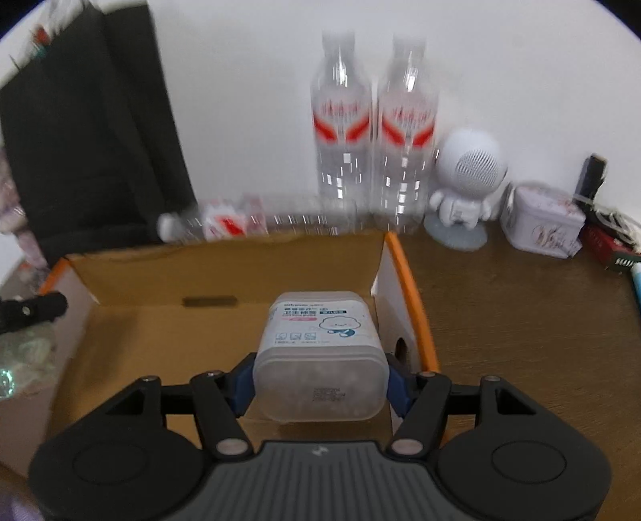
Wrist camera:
Along the camera's viewing axis, the surface at column 232, row 358 is 23 centimeters out.
The surface at column 276, row 379 lies at roughly 11 centimeters from the camera.
The surface at column 238, row 128 sits deeper in the scene than the surface at column 463, row 129, by 6 centimeters.
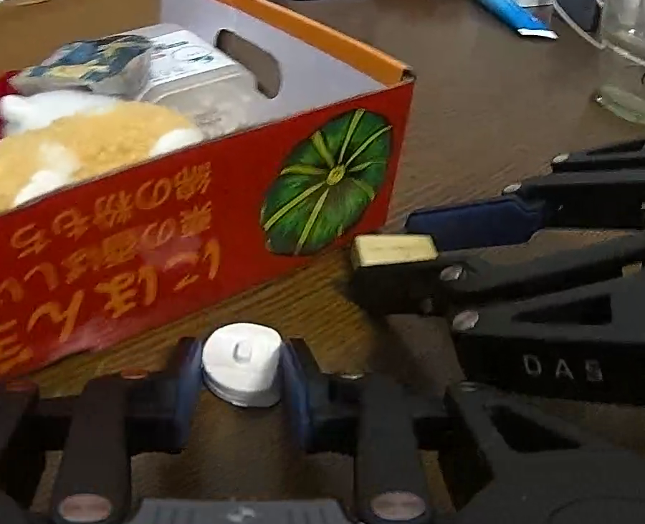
Along the camera's viewing axis, the surface at column 340, row 295 is 19 centimeters out.
The surface at column 575, row 510 lies at roughly 6 centimeters from the camera.
The surface at column 613, row 353 sits deeper in the scene than the surface at column 188, row 520, by 4 centimeters.
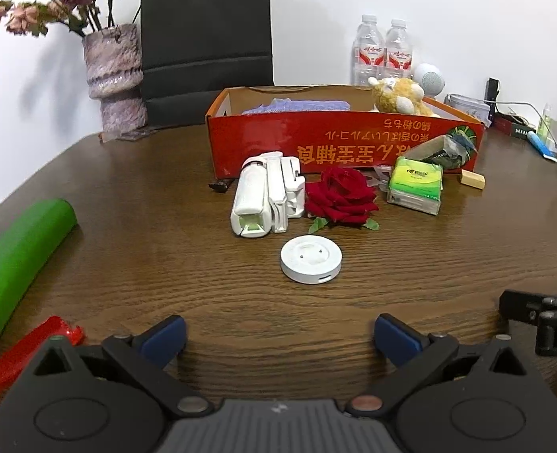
Along the camera's viewing axis, the surface at column 65, row 245 is 23 centimeters out.
The surface at column 294, row 87 lies at roughly 46 centimeters from the camera.
The surface at column 265, row 168 sits deeper in the scene than the surface at column 389, row 275, by 8 centimeters.
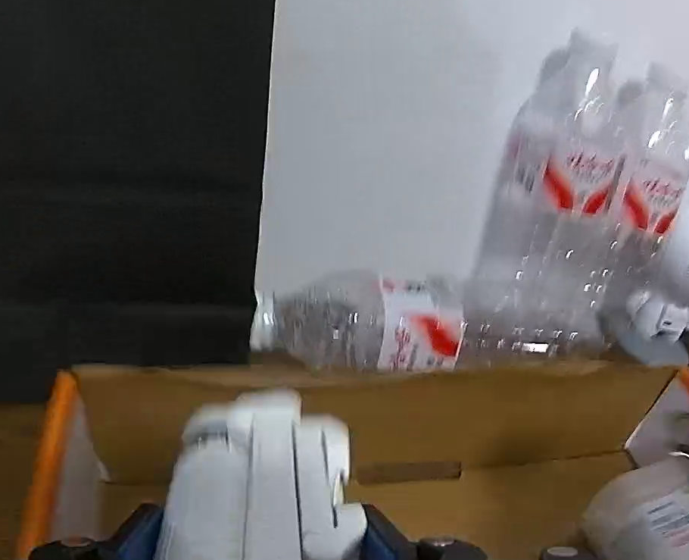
Along the camera's viewing axis, the surface at column 149, row 64 is 22 centimeters out.
The surface at column 500, row 316 lies at roughly 42 centimeters from the camera.
The surface at column 185, row 257 sits deeper in the scene than the surface at column 66, row 473, by 9 centimeters.
